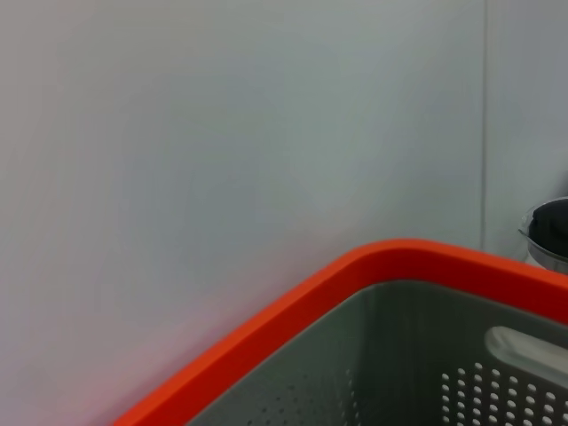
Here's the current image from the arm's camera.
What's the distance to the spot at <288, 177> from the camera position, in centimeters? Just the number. 29.0
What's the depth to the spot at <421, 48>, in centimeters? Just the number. 34.7
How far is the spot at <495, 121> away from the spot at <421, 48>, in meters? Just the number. 0.135
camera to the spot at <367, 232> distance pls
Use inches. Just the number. 14.0
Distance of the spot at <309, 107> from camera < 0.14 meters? No.
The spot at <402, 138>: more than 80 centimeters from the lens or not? No.
